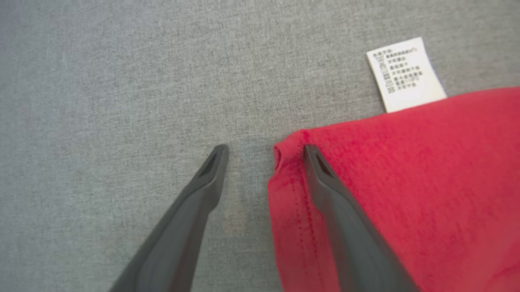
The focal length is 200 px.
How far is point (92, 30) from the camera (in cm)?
12.2
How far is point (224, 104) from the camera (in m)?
0.103
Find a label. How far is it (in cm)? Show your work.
Position in the image: (406, 73)
Edge pixels: (395, 43), (417, 105)
Size in pixels = √((417 - 395)² + (105 - 43)²) = 66 px
Physical size ≈ 3.1 cm
Depth = focal length · physical size / size in pixels = 200 · 3.1 / 66 = 9.4 cm
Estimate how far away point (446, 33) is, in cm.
9.1
